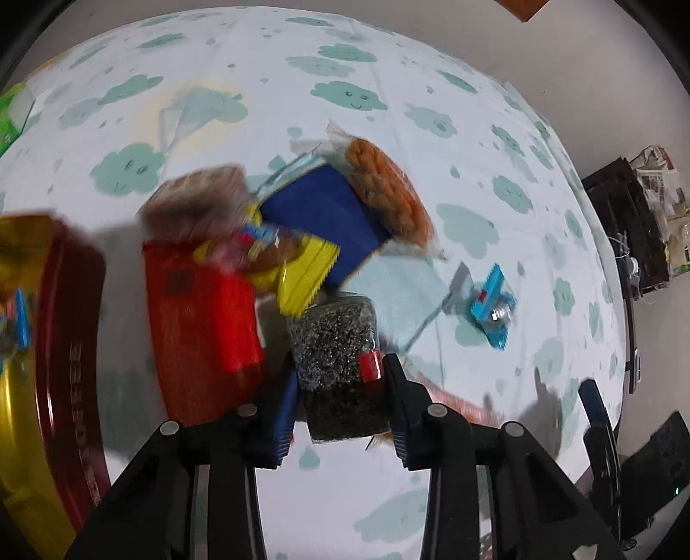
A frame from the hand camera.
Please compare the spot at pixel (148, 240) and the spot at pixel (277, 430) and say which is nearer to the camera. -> the spot at pixel (277, 430)
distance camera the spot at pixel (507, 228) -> ~21.1 centimetres
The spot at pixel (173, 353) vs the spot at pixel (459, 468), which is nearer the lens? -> the spot at pixel (459, 468)
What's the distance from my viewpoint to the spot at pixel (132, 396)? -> ~9.7 centimetres
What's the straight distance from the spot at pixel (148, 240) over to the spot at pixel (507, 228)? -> ~27.8 centimetres
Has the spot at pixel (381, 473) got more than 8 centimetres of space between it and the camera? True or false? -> true
